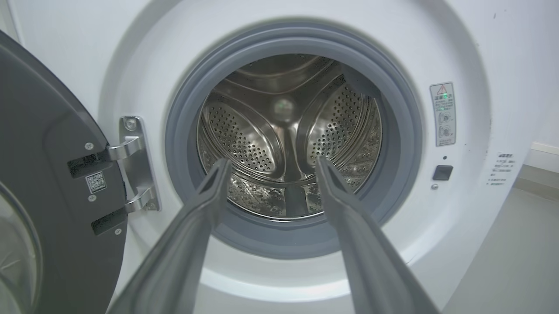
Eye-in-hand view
camera depth of the point at column 236, row 107	65.9 cm
the point at column 277, row 181 depth estimate	74.1 cm
the point at column 183, row 165 depth (from camera)	29.5 cm
farther one between the point at column 246, row 251 and the point at column 280, row 18	the point at column 246, row 251
range to the point at column 438, row 18	21.4 cm
3D distance between the point at column 236, row 107 and the point at column 364, row 22	48.7 cm
the point at column 364, row 22 depth (from camera)	22.3 cm
